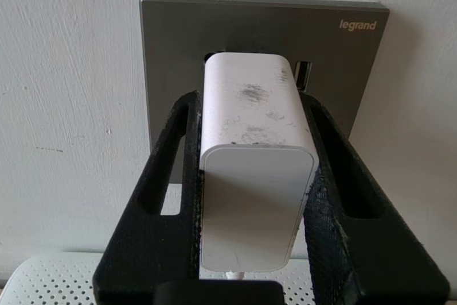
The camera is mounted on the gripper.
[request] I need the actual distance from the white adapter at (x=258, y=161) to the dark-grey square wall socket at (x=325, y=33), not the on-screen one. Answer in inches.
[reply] 2.3
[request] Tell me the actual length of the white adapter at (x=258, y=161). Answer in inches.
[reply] 2.8
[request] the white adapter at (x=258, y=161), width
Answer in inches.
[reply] 1.2
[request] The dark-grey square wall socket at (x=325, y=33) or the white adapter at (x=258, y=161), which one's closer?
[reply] white adapter
